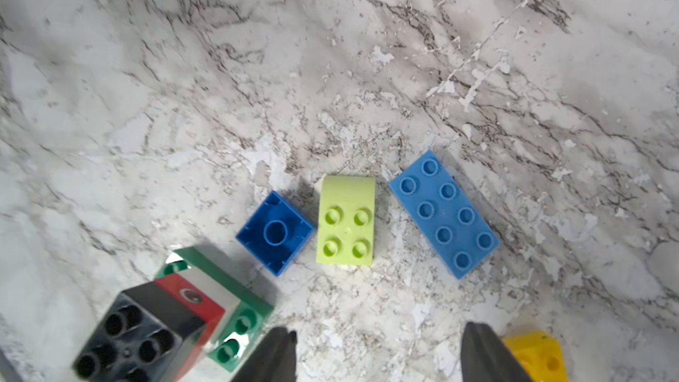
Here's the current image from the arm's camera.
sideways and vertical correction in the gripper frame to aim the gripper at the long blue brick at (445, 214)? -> 41 millimeters right, then 28 millimeters down
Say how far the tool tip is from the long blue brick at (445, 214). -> 109 millimeters
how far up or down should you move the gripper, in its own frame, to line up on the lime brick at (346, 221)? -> 31 millimeters down
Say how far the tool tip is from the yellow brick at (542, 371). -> 139 millimeters
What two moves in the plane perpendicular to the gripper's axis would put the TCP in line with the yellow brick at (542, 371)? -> 91 millimeters right, then 91 millimeters down
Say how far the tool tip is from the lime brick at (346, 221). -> 100 millimeters
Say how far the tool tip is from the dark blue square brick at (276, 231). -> 115 millimeters
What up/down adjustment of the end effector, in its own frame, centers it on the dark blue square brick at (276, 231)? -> 37 millimeters down
